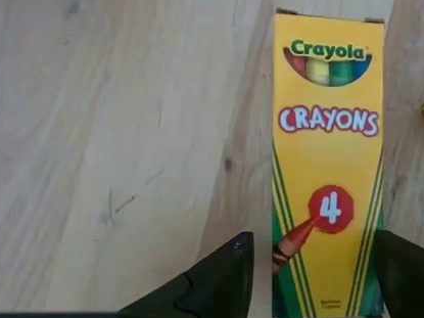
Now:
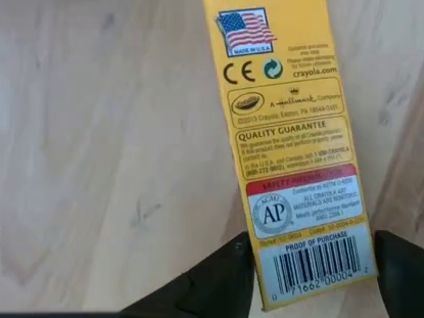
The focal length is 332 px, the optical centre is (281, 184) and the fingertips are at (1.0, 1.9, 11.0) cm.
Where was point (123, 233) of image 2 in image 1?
[90, 231]
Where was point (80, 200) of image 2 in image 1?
[38, 197]
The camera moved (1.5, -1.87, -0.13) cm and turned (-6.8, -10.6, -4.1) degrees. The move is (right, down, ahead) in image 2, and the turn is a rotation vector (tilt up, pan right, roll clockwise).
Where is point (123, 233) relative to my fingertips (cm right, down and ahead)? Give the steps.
Match in image 1: (90, 231)
Lens distortion: small
Without the rotation = (90, 231) rotated by (6.8, 10.6, 4.1) degrees = (164, 179)
Shift in y = 179 - 233 = -54 px
Pixels from centre = 179 - 184 = -5 px
Depth = (focal length × move down - pixels from centre × move ahead) / shift = (332 × (-1.87) - (-5) × (-0.13)) / (-54) = (-620.84 - 0.65) / (-54) = -621.49 / (-54) = 11.5 cm
Right of the camera = (x - centre x) × depth / focal length = (123 - 281) × 11.5 / 332 = -5.5 cm
Down from the camera = (y - centre y) × depth / focal length = (233 - 184) × 11.5 / 332 = 1.7 cm
From the fingertips = (right, down, depth) - fingertips = (-5.5, 1.7, 11.5) - (1.0, 1.9, 11.0) = (-6.5, -0.2, 0.5) cm
Between the fingers? no
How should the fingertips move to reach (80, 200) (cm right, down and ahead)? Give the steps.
Match in image 1: (38, 197)
Lens distortion: small
Without the rotation = (38, 197) rotated by (6.8, 10.6, 4.1) degrees = (122, 145)
Shift in y = 145 - 200 = -55 px
Pixels from centre = 145 - 184 = -39 px
Depth = (focal length × move down - pixels from centre × move ahead) / shift = (332 × (-1.87) - (-39) × (-0.13)) / (-55) = (-620.84 - 5.07) / (-55) = -625.91 / (-55) = 11.4 cm
Right of the camera = (x - centre x) × depth / focal length = (80 - 281) × 11.4 / 332 = -6.9 cm
Down from the camera = (y - centre y) × depth / focal length = (200 - 184) × 11.4 / 332 = 0.5 cm
From the fingertips = (right, down, depth) - fingertips = (-6.9, 0.5, 11.4) - (1.0, 1.9, 11.0) = (-7.9, -1.4, 0.4) cm
Between the fingers? no
